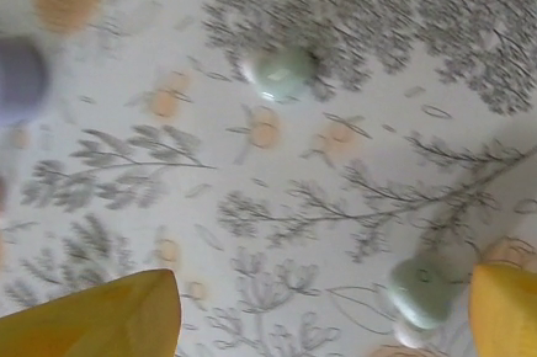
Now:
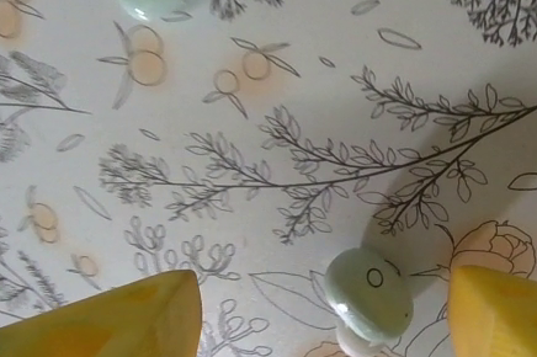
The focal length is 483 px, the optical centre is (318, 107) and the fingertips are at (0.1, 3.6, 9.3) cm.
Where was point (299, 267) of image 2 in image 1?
[366, 282]
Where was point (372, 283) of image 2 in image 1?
[422, 279]
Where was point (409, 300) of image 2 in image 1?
[449, 303]
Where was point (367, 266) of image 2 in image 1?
[418, 267]
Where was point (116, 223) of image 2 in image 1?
[225, 253]
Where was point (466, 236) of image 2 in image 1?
[488, 250]
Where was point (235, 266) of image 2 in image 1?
[317, 284]
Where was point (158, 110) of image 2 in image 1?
[267, 164]
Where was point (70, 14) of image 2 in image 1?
[212, 99]
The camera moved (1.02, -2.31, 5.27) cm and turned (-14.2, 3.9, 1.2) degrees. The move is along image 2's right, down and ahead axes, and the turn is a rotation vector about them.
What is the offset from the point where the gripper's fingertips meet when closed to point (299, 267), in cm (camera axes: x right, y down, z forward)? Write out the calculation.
Match in image 1: (366, 282)
Lens distortion: small
With the camera's turn undone = (366, 282) rotated by (14.2, -3.9, -1.2) degrees = (333, 154)
Disparity in y = 154 - 267 = -113 px
Pixels from centre = 154 - 107 = 47 px
Depth = (focal length * move down - pixels from centre * move ahead) / disparity = (483 * (-2.31) - 47 * 5.27) / (-113) = (-1115.73 - 247.69) / (-113) = -1363.42 / (-113) = 12.1 cm
Right of the camera = (x - centre x) * depth / focal length = (299 - 318) * 12.1 / 483 = -0.5 cm
Down from the camera = (y - centre y) * depth / focal length = (267 - 107) * 12.1 / 483 = 4.0 cm
Offset = (right, down, depth) - fingertips = (-0.5, 4.0, 12.1) - (0.1, 3.6, 9.3) = (-0.6, 0.4, 2.8) cm
Would closing now pinch that exact spot? no
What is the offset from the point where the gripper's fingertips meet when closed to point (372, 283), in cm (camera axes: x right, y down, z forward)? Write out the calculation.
Match in image 1: (422, 279)
Lens distortion: small
With the camera's turn undone = (422, 279) rotated by (14.2, -3.9, -1.2) degrees = (385, 150)
Disparity in y = 150 - 283 = -133 px
Pixels from centre = 150 - 107 = 43 px
Depth = (focal length * move down - pixels from centre * move ahead) / disparity = (483 * (-2.31) - 43 * 5.27) / (-133) = (-1115.73 - 226.61) / (-133) = -1342.34 / (-133) = 10.1 cm
Right of the camera = (x - centre x) * depth / focal length = (372 - 318) * 10.1 / 483 = 1.1 cm
Down from the camera = (y - centre y) * depth / focal length = (283 - 107) * 10.1 / 483 = 3.7 cm
Offset = (right, down, depth) - fingertips = (1.1, 3.7, 10.1) - (0.1, 3.6, 9.3) = (1.0, 0.1, 0.8) cm
Would closing now pinch that exact spot? maybe
